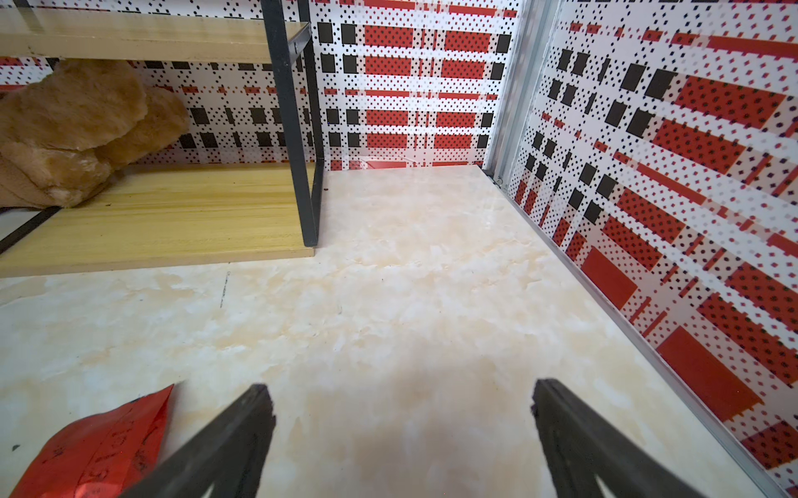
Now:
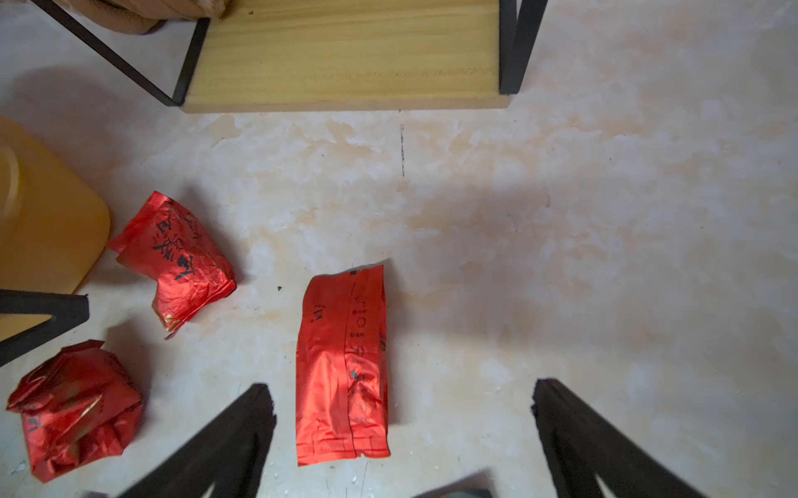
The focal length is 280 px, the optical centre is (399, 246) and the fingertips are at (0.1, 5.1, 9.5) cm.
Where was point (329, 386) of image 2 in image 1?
out of view
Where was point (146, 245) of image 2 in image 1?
out of view
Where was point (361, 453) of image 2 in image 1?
out of view
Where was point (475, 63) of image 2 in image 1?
[292, 231]
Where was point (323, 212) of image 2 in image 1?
[121, 349]
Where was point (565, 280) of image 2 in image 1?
[352, 365]
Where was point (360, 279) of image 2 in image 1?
[137, 406]
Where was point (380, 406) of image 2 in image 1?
out of view
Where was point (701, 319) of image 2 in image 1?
[448, 372]
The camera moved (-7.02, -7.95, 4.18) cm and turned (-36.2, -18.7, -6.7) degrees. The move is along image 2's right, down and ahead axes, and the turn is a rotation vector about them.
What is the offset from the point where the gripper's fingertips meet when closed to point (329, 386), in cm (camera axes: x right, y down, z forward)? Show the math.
In image 1: out of view, so can't triangulate
Depth by eye ~ 16.7 cm
Right of the camera ~ -4.2 cm
Down from the camera ~ 7.9 cm
Offset = (right, down, depth) - fingertips = (-4.2, 7.9, 16.7) - (0.1, 5.1, 9.5) = (-4.3, 2.8, 7.2) cm
Would the fingertips close on that exact spot? no
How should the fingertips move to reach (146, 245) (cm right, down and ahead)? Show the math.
In image 1: out of view, so can't triangulate
Depth by eye ~ 20.2 cm
Right of the camera ~ -18.4 cm
Down from the camera ~ 0.0 cm
Offset = (right, down, depth) - fingertips = (-18.4, 0.0, 20.2) - (0.1, 5.1, 9.5) = (-18.5, -5.1, 10.7) cm
Would the fingertips close on that exact spot? no
